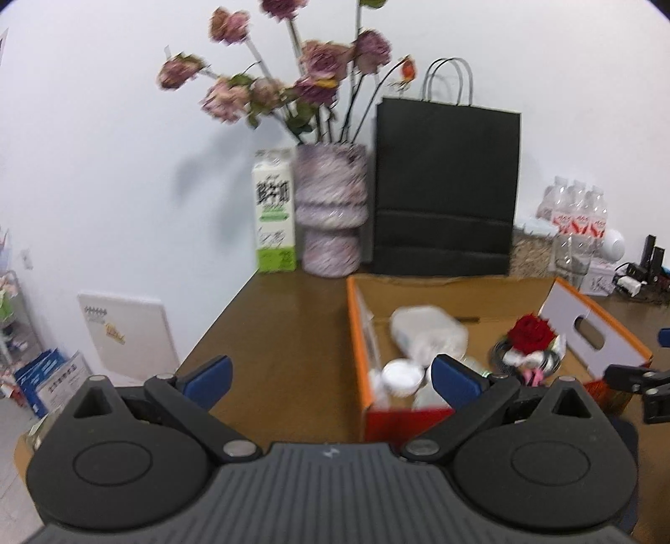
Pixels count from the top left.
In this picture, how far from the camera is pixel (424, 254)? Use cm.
About 54.3 cm

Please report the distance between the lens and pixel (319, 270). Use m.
About 0.586 m

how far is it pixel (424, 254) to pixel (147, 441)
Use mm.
About 537 mm

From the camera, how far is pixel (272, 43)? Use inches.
About 20.4 in

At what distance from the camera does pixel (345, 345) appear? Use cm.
About 38.7 cm

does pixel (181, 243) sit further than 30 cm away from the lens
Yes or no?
Yes

